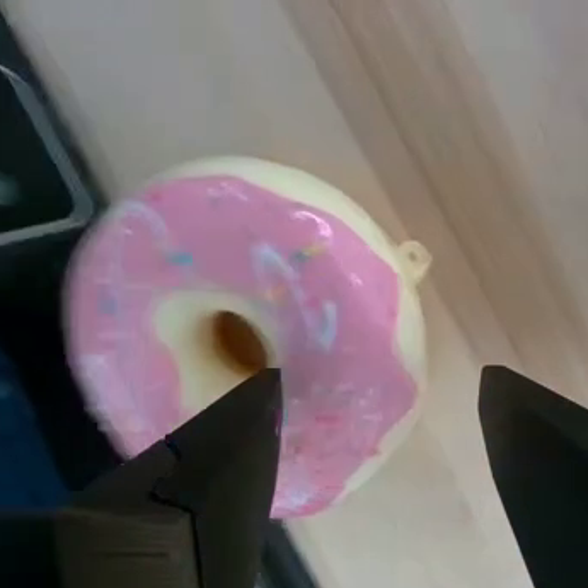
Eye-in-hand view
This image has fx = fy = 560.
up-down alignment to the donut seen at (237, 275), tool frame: 25 millimetres up
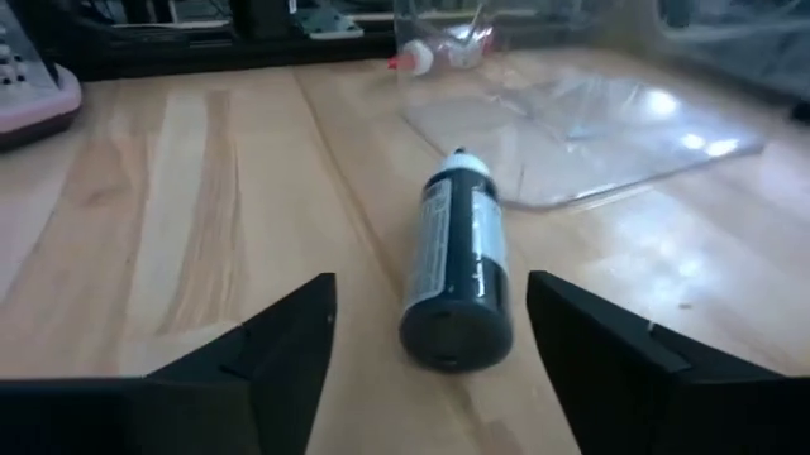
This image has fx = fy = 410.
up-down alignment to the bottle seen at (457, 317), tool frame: 12 millimetres down
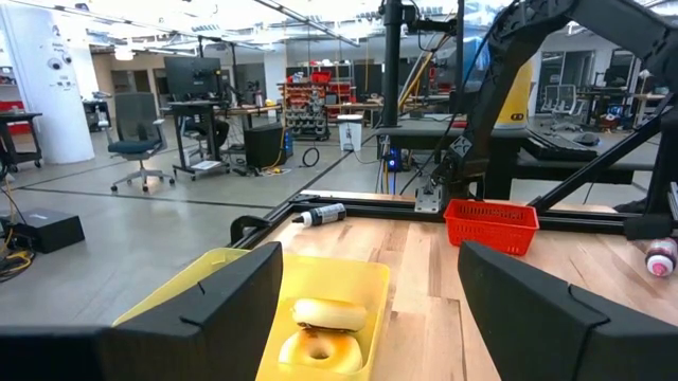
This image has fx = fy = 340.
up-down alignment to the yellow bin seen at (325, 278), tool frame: 211 millimetres down
